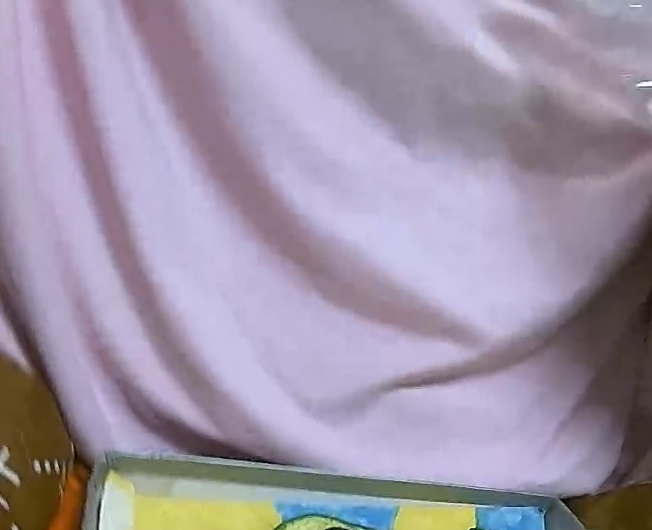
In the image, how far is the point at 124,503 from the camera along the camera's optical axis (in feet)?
1.125

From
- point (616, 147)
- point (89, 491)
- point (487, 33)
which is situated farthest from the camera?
point (616, 147)

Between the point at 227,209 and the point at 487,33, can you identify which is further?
the point at 487,33

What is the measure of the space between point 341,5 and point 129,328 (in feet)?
0.893

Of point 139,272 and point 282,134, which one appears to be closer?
point 139,272

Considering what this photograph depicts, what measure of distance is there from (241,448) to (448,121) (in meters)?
0.289

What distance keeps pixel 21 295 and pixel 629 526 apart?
46.4 cm

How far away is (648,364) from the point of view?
577 mm

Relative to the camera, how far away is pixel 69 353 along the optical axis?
1.167 feet

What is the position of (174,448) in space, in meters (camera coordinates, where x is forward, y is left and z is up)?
(0.393, 0.097, -0.118)

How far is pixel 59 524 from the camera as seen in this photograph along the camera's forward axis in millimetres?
291

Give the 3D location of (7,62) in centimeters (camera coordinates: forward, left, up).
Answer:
(32.7, 17.6, 12.6)

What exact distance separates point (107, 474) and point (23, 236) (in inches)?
5.92

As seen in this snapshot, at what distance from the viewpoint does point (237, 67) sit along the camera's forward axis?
1.359 ft

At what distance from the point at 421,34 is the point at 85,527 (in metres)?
0.403

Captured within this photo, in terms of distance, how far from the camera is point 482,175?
0.505m

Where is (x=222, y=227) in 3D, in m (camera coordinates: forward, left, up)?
(0.418, 0.067, 0.025)

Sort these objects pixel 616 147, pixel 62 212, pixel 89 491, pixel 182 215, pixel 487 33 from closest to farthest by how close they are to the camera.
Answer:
pixel 89 491 < pixel 62 212 < pixel 182 215 < pixel 487 33 < pixel 616 147

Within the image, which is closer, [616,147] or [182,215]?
[182,215]

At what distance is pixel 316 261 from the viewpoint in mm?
433

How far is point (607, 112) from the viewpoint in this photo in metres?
0.532

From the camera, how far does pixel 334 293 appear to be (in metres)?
0.439

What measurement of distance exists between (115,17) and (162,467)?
0.301m
